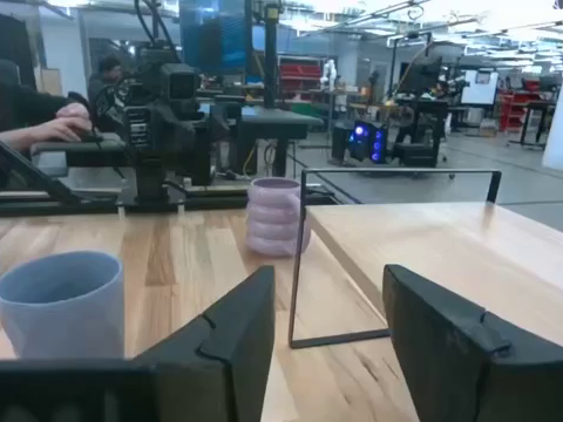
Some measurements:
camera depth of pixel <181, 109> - 58.5 cm
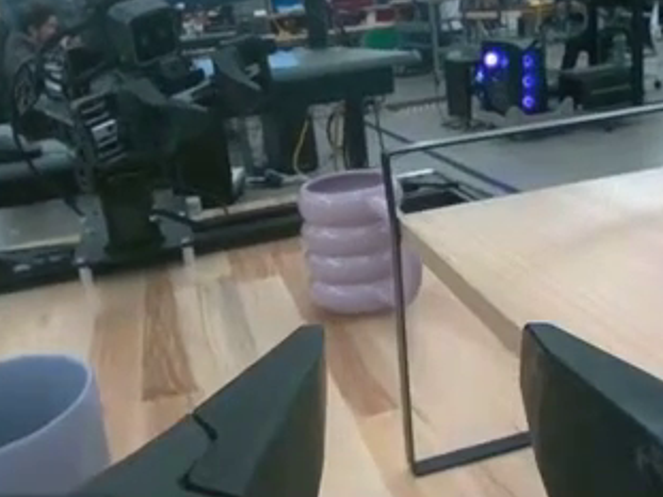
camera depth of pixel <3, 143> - 108.9 cm
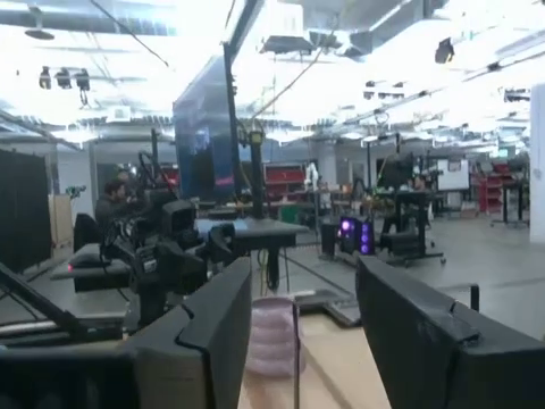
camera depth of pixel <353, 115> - 545.5 cm
